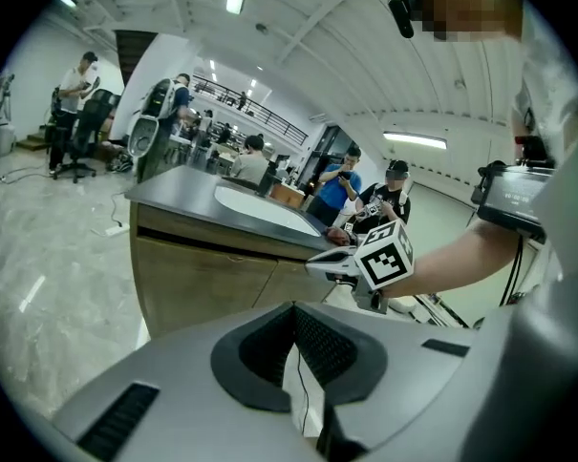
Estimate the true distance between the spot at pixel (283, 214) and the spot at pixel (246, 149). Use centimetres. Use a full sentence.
The direct distance between the spot at pixel (283, 214) and the spot at pixel (246, 149) works out to 128.7cm.
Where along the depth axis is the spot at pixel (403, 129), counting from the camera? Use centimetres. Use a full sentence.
From where the picture was taken, the spot at pixel (403, 129) is about 195.5cm away.
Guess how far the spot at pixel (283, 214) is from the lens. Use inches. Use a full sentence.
The spot at pixel (283, 214) lies at roughly 28.8in from the camera.
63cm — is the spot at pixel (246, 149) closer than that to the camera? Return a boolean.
false
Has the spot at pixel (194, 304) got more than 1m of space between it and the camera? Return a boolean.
false
